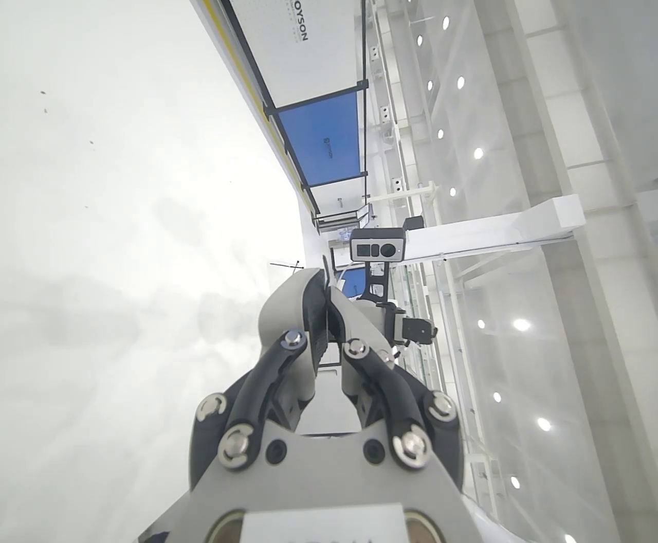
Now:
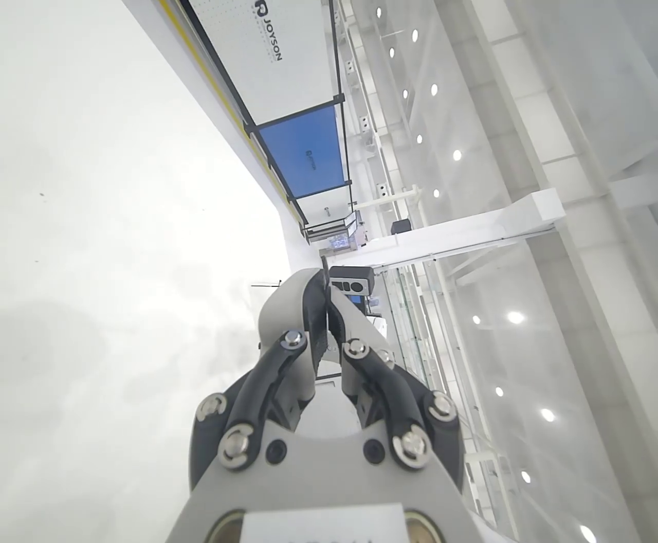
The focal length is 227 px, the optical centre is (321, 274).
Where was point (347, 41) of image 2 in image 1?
[374, 26]
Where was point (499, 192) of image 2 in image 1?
[519, 194]
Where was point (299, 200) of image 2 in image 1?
[313, 189]
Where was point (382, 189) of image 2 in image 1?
[397, 184]
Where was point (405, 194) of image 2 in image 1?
[420, 190]
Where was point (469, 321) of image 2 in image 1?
[473, 325]
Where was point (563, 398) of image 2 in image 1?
[562, 408]
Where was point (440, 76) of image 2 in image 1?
[468, 68]
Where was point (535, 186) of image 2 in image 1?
[557, 192]
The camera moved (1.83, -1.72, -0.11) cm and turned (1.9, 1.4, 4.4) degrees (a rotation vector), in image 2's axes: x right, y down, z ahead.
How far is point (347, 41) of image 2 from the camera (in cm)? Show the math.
In image 1: (374, 26)
Lens distortion: small
Without the rotation = (374, 26) rotated by (-1.9, -1.4, -4.4) degrees = (348, 40)
Disparity in x = 348 − 347 = 1 px, too small to triangulate
Depth ≈ 403.2 cm
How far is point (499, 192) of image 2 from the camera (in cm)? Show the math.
In image 1: (519, 194)
Lens distortion: small
Without the rotation = (519, 194) rotated by (-1.9, -1.4, -4.4) degrees = (501, 190)
Disparity in x = 501 − 499 = 2 px, too small to triangulate
Depth ≈ 297.6 cm
